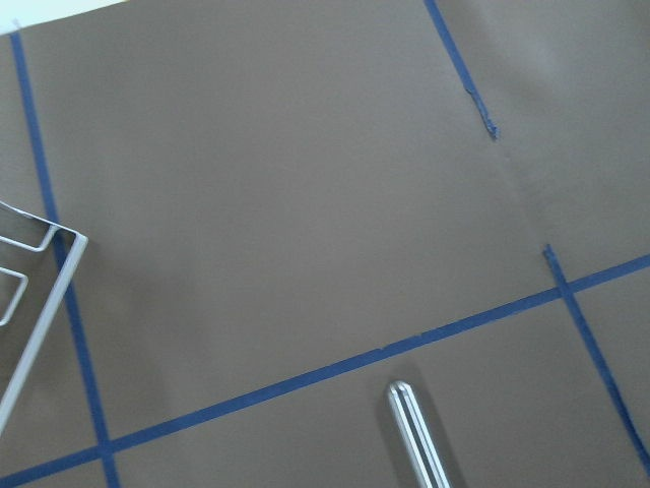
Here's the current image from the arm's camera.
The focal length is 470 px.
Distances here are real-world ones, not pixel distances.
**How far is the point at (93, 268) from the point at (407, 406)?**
around 29.7 cm

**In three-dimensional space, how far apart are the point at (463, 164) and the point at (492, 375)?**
around 19.0 cm

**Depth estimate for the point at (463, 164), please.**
around 43.9 cm

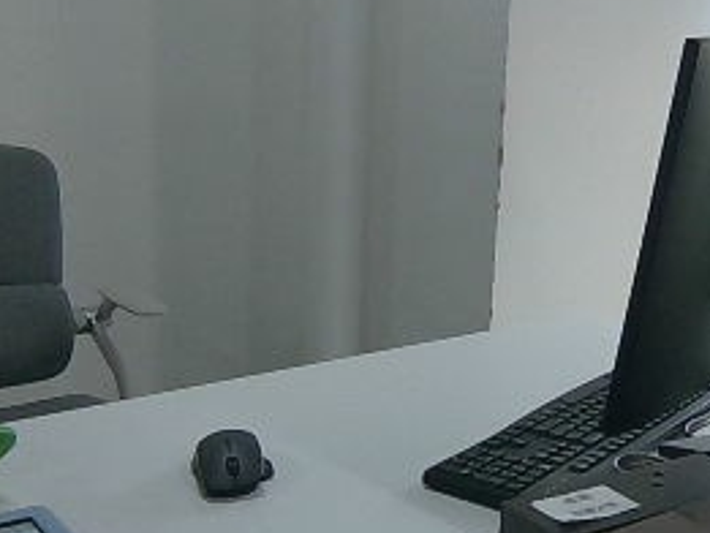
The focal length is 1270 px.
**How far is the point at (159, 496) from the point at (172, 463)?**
around 8.5 cm

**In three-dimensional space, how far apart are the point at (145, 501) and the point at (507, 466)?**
around 34.2 cm

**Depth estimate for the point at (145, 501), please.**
around 120.6 cm

